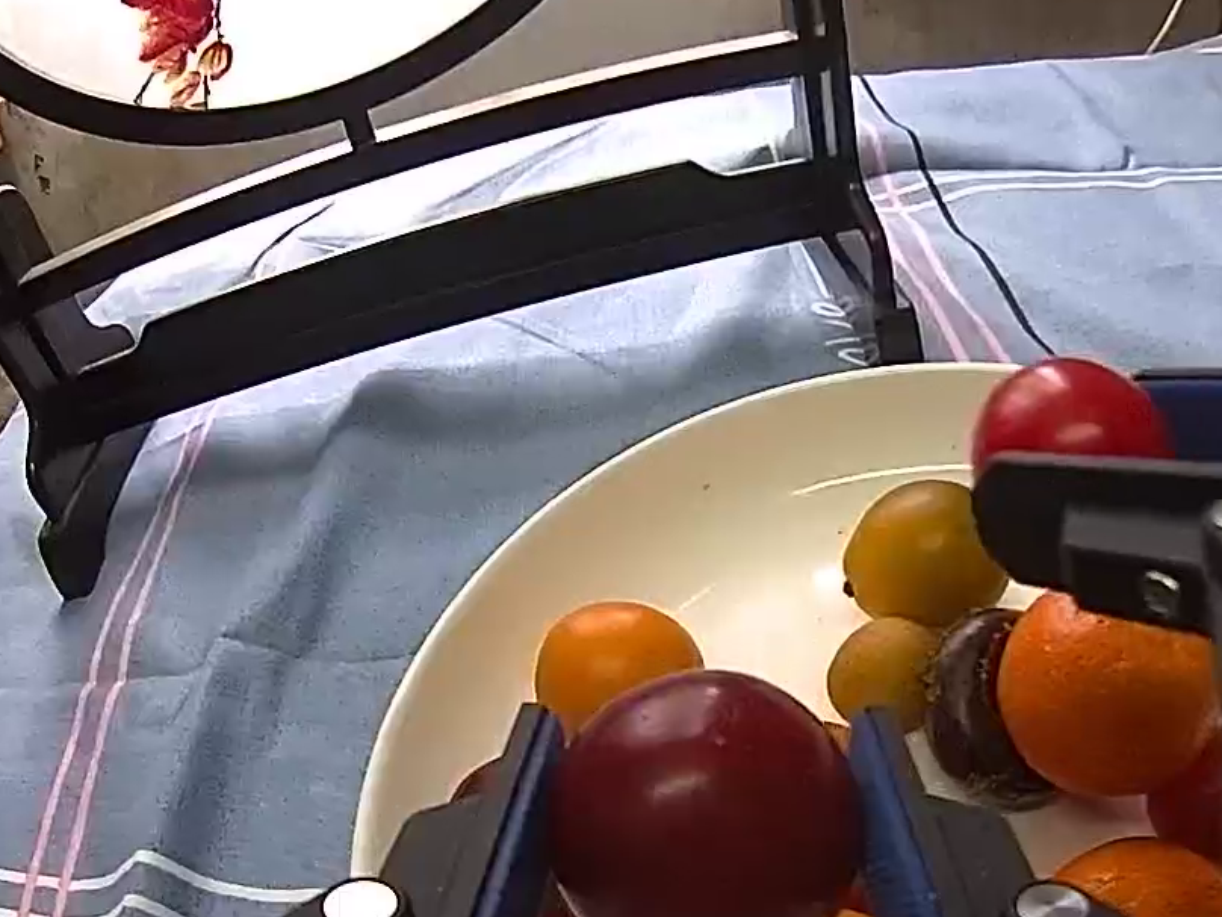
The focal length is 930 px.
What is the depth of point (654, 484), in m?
0.258
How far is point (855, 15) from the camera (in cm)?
93.3
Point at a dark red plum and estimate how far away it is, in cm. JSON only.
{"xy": [710, 825], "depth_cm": 9.5}
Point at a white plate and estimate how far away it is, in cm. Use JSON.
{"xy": [657, 477], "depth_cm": 25.8}
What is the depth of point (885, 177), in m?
0.439
